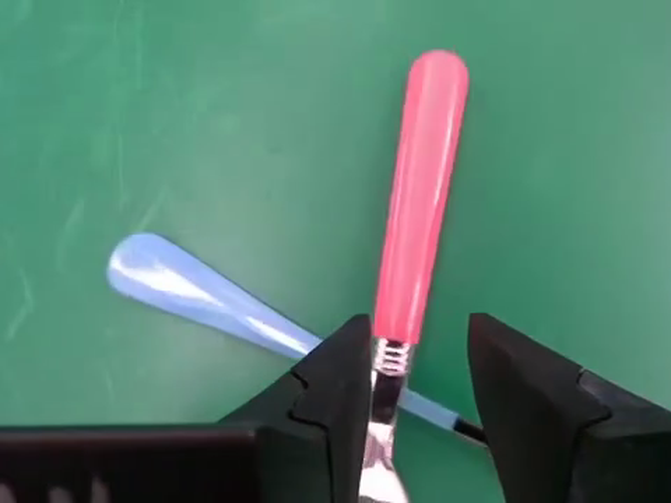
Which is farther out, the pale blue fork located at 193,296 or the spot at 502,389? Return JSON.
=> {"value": "pale blue fork located at 193,296"}
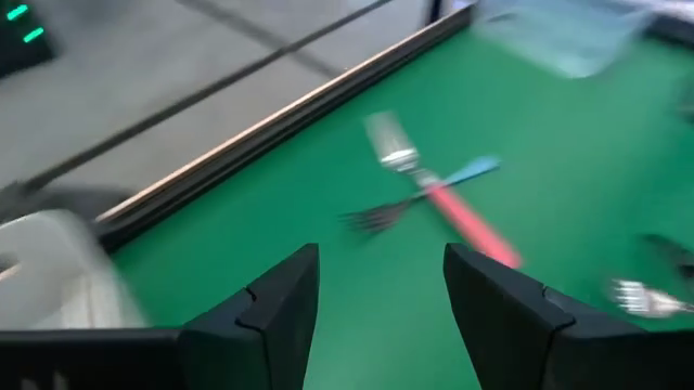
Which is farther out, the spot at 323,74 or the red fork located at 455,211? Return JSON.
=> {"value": "spot at 323,74"}
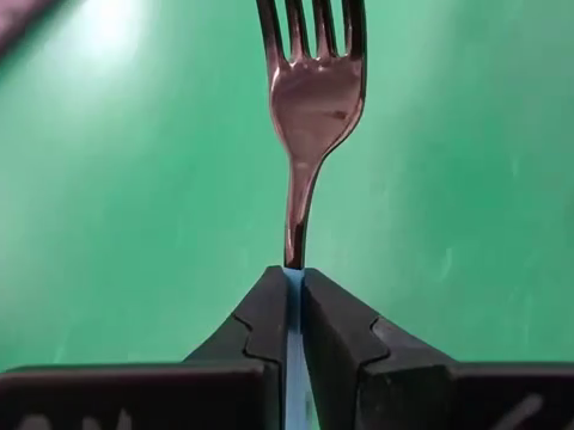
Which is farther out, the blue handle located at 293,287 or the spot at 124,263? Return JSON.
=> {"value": "spot at 124,263"}
